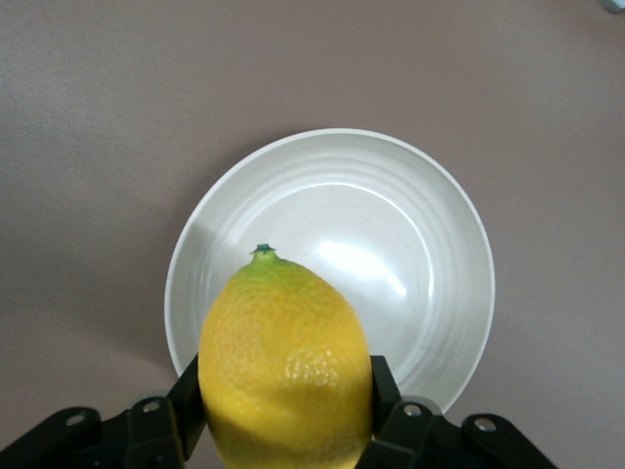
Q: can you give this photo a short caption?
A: a lemon held in a black gripper above a round white dish.
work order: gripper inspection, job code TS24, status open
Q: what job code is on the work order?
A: the job code is TS24.
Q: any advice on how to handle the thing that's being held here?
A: grip the lemon firmly enough that it doesn't slip, but gently enough not to bruise or squash it.
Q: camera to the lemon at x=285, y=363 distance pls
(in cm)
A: 11.2 centimeters.
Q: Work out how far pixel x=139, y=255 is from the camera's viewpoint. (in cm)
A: 21.3 centimeters.
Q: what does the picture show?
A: a yellow lemon with a greenish tip sits between black gripper fingers, with a shiny white dish on a plain brownish-grey surface below.
